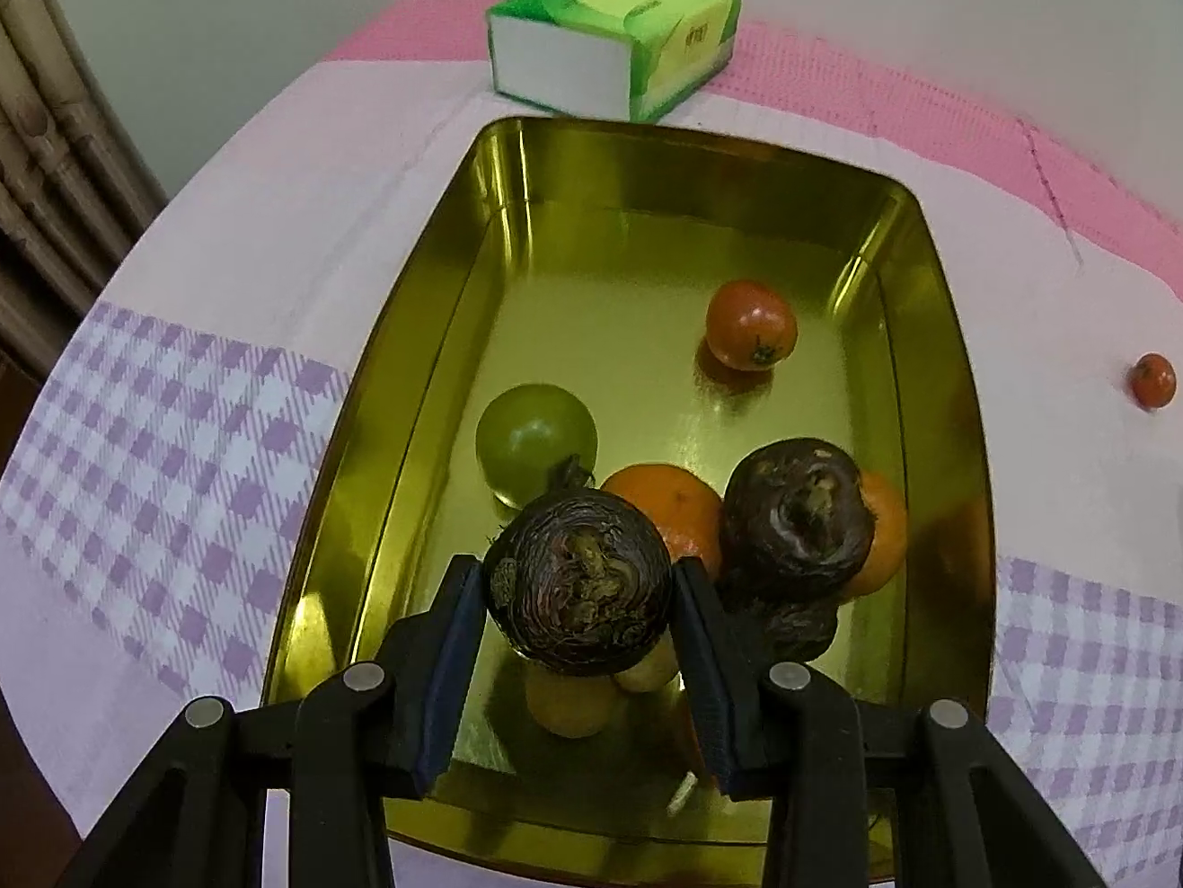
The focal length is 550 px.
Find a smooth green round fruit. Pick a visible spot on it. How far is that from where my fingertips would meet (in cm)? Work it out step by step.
Where the fingertips would meet: at (577, 574), depth ≈ 13.1 cm
Smooth green round fruit: at (534, 439), depth ≈ 14.7 cm
Forward = object depth − fingertip depth = 14.7 − 13.1 = 1.6 cm
Right of the fingertips ≈ -1.1 cm
Down from the fingertips ≈ -3.2 cm
Straight-line distance = √(forward² + right² + down²) = √(1.6² + (-1.1)² + (-3.2)²) = 3.7 cm
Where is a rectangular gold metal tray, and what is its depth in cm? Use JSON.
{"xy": [437, 323], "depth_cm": 18.5}
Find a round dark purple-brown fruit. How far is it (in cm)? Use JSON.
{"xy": [578, 594], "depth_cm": 10.1}
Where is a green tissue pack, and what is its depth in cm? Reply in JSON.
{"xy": [626, 35], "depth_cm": 21.1}
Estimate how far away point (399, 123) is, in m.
0.277
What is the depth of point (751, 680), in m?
0.075
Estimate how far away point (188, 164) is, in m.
0.684
